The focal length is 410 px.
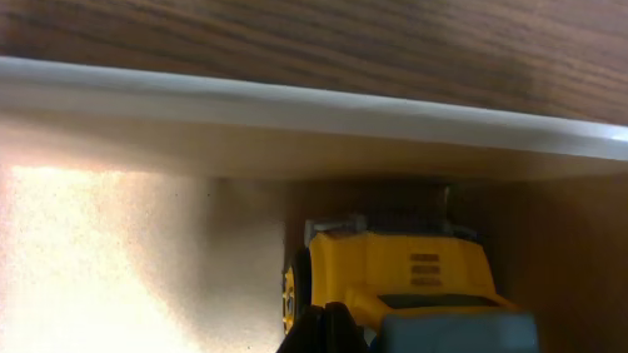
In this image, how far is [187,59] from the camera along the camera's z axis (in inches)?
5.74

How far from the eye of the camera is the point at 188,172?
0.441ft

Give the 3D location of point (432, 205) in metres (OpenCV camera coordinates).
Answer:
(0.047, 0.012, 0.159)

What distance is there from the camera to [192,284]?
13.9 centimetres

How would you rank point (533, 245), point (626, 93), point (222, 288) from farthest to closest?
point (626, 93) → point (222, 288) → point (533, 245)

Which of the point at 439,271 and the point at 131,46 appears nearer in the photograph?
the point at 439,271

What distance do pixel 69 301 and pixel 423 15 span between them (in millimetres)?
167

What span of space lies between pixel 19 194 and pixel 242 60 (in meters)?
0.09

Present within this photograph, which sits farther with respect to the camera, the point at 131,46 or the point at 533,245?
the point at 131,46

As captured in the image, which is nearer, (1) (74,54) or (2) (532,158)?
(2) (532,158)

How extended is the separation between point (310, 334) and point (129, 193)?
0.09 metres

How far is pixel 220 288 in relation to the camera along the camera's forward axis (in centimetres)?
14.0

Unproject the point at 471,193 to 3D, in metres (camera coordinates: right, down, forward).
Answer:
(0.058, 0.006, 0.148)

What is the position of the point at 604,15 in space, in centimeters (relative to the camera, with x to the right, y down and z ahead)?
(13.5, -7.5, 18.6)

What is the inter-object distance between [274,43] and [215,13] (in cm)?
2.3

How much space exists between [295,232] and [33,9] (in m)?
0.12

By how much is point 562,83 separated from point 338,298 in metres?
0.15

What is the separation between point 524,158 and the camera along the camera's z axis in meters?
0.09

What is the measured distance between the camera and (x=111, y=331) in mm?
133

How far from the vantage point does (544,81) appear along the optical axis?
0.18m

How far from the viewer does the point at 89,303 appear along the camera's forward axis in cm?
13.2

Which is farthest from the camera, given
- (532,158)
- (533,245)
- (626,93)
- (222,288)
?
(626,93)

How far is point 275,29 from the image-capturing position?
0.15 metres
